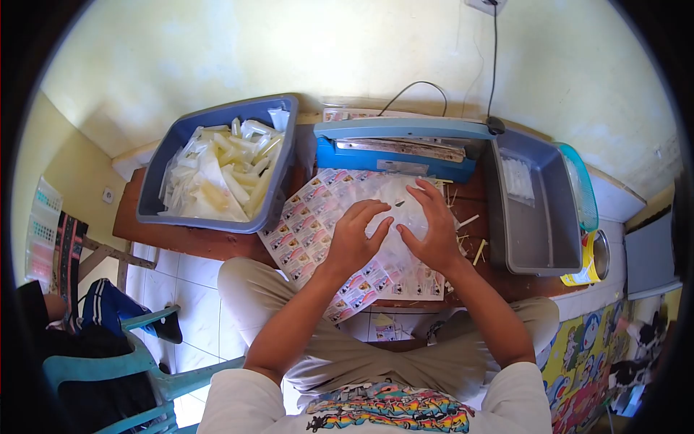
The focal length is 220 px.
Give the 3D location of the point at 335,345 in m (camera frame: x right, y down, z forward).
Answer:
(-0.032, 0.269, 0.445)

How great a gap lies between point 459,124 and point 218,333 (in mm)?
1081

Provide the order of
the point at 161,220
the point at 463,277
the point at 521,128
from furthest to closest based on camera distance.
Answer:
1. the point at 521,128
2. the point at 161,220
3. the point at 463,277

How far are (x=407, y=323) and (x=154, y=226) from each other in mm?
988

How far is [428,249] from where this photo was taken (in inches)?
14.06

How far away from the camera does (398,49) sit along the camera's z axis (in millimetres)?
358

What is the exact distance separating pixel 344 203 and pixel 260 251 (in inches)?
9.33

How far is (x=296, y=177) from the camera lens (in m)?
0.571

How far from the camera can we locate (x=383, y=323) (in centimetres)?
73.0

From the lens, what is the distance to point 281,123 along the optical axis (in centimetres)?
53.3

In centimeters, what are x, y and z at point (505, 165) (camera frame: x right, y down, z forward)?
(45.8, -17.8, 51.8)

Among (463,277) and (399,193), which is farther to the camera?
(399,193)

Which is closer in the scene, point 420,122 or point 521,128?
point 420,122

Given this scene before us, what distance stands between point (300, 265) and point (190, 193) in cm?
34.8

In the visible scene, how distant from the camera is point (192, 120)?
51.7 cm

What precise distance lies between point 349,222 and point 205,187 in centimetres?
39.5

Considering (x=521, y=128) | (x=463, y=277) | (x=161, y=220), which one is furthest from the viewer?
(x=521, y=128)

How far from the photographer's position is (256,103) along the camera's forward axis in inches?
19.07

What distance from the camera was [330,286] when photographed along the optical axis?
363 millimetres

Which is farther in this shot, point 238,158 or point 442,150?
point 238,158

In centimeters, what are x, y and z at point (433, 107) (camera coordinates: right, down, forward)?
(21.6, -30.4, 48.7)

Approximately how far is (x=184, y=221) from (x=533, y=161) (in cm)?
100.5

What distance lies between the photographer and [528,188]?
1.643 ft
